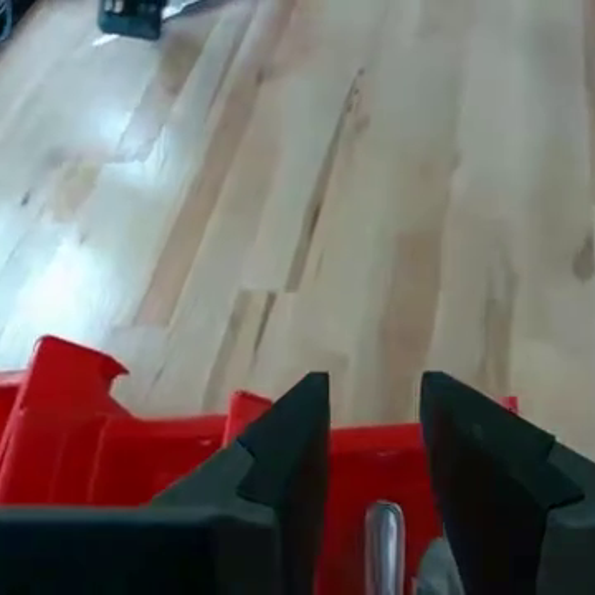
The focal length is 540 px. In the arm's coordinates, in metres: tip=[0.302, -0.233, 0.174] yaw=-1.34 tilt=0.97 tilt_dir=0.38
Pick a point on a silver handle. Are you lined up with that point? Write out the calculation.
Silver handle: pixel (382, 533)
Where the gripper would land, going straight down: (434, 553)
Error right in the image ≈ -0.023 m
Error up in the image ≈ 0.008 m
Image right, in the arm's axes = (cos(yaw), sin(yaw)) = (cos(-1.34), sin(-1.34)) = (0.229, -0.973)
Image up, in the arm's axes = (-sin(yaw), cos(yaw)) = (0.973, 0.229)
Move = error right × image right + error up × image up = -0.023 × (0.229, -0.973) + 0.008 × (0.973, 0.229) = (0.003, 0.024) m
New position = tip + move = (0.302, -0.233) + (0.003, 0.024) = (0.305, -0.209) m
Distance to move = √(0.003² + 0.024²) = 0.024 m
Lined up (within 0.02 m)? 0.024 ≥ 0.02, so no
